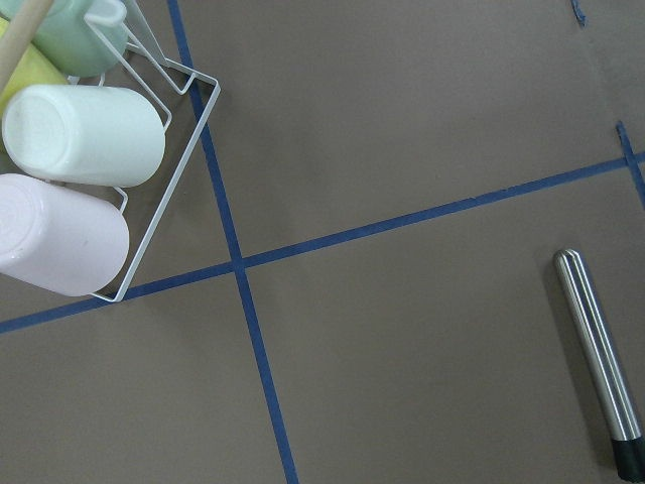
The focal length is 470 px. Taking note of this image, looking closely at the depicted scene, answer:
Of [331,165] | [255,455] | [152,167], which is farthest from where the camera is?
[331,165]

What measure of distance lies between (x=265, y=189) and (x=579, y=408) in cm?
35.4

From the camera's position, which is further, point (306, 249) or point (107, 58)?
point (306, 249)

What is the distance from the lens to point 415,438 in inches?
16.50

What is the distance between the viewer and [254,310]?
0.428 meters

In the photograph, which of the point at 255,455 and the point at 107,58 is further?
the point at 255,455

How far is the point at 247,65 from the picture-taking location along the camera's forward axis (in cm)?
45.8

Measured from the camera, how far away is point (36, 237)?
0.883 feet

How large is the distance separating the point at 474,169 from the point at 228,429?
0.331 m

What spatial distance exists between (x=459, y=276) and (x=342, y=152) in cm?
16.2

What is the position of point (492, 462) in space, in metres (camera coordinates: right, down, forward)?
(0.152, 0.195, 0.419)

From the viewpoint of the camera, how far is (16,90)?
0.956ft

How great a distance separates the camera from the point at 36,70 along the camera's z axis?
1.002ft

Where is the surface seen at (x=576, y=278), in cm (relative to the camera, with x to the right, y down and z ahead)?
(23.2, 3.1, 42.8)

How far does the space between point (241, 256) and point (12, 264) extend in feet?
0.637

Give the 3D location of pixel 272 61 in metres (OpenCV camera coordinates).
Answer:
(-0.049, -0.180, 0.460)

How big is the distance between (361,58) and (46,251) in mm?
333

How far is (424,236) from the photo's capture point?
44.4 centimetres

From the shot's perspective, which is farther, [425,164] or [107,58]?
[425,164]

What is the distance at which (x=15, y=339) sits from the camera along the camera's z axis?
41.4 centimetres

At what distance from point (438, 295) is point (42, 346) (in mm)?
359

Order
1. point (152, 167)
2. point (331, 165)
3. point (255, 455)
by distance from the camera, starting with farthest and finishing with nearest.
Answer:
1. point (331, 165)
2. point (255, 455)
3. point (152, 167)

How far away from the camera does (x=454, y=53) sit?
18.50 inches
